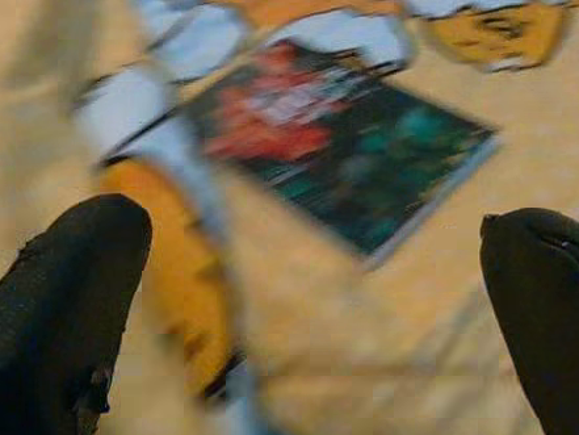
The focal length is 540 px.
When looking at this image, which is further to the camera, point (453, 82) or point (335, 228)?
point (453, 82)

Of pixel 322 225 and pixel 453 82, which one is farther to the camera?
pixel 453 82

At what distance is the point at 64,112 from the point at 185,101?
115 millimetres

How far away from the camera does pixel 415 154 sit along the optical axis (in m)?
0.37

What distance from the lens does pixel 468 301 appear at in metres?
0.29

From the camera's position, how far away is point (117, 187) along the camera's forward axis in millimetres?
302

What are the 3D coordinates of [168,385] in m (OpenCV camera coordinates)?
(-0.059, 0.082, 0.264)

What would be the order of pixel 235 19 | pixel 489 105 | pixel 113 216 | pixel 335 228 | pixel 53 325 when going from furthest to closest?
pixel 235 19
pixel 489 105
pixel 335 228
pixel 113 216
pixel 53 325

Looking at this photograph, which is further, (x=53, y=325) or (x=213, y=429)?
(x=213, y=429)

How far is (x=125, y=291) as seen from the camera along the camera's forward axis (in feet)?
0.30

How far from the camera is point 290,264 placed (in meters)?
0.31

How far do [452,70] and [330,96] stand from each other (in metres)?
0.11

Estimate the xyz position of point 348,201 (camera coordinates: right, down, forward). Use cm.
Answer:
(3.7, -1.0, 34.3)

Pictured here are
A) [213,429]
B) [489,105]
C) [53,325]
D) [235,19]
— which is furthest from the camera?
[235,19]

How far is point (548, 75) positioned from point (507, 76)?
3.0cm

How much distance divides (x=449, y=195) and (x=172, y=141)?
0.579ft

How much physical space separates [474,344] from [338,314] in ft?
0.23

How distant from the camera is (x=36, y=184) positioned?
0.28 metres

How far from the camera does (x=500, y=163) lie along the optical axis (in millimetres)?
354

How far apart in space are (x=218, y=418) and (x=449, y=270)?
145 millimetres

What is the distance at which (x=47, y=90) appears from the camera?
1.082 ft

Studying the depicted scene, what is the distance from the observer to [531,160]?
0.35m

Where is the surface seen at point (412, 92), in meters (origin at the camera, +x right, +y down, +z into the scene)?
(0.093, -0.094, 0.405)
